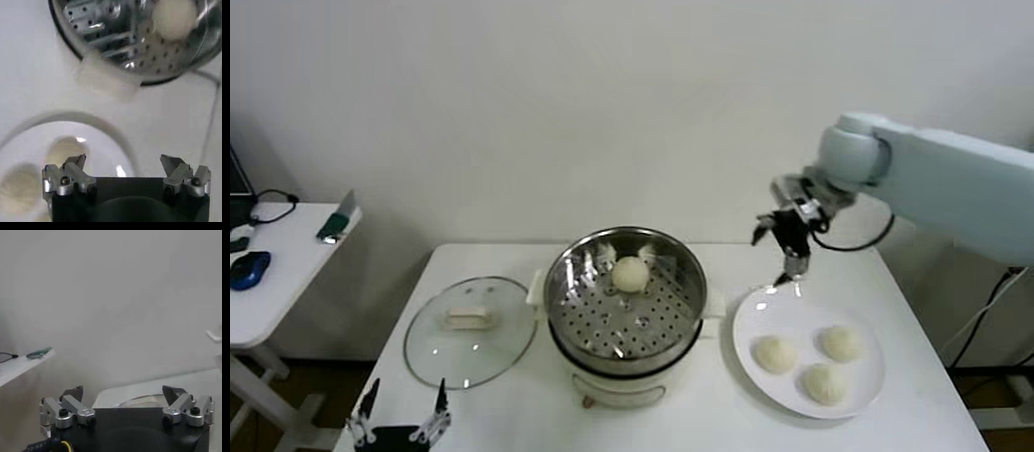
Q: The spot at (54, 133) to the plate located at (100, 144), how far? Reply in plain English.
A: The straight-line distance between the spot at (54, 133) and the plate located at (100, 144) is 99 millimeters.
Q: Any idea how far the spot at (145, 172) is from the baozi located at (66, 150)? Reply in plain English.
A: The Euclidean distance from the spot at (145, 172) to the baozi located at (66, 150) measures 182 millimeters.
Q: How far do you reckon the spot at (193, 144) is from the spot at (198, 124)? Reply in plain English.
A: Measured in 3D, the distance from the spot at (193, 144) to the spot at (198, 124) is 51 millimeters.
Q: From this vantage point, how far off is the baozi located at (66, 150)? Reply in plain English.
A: From the viewpoint of this photo, the baozi located at (66, 150) is 414 millimeters away.
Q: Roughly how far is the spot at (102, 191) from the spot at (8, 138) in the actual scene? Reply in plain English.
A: The spot at (102, 191) and the spot at (8, 138) sit about 325 millimeters from each other.
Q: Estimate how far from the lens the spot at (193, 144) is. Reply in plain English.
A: The distance from the camera to the spot at (193, 144) is 472 millimeters.
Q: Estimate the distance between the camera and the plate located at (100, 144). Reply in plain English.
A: The camera is separated from the plate located at (100, 144) by 425 millimeters.
